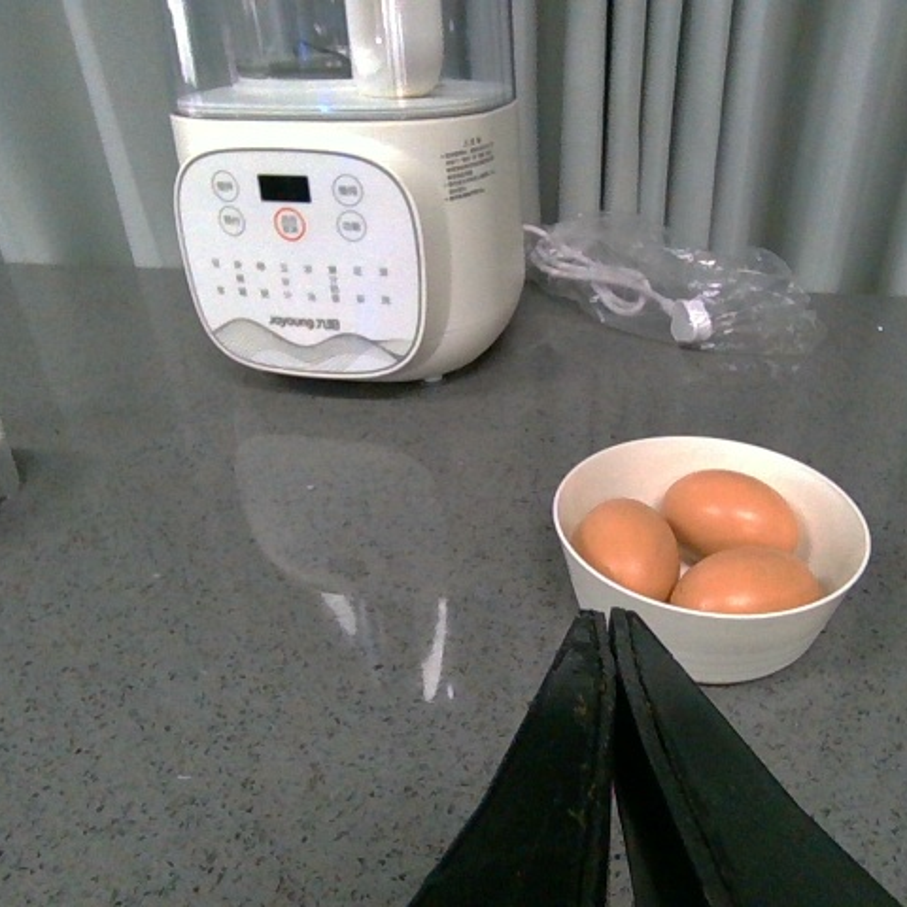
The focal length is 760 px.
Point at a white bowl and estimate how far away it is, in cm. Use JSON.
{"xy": [717, 647], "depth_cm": 25.1}
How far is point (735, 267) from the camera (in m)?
0.545
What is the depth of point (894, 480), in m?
0.398
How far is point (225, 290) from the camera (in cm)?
44.5
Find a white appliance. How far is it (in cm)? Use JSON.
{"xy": [346, 131], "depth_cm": 39.2}
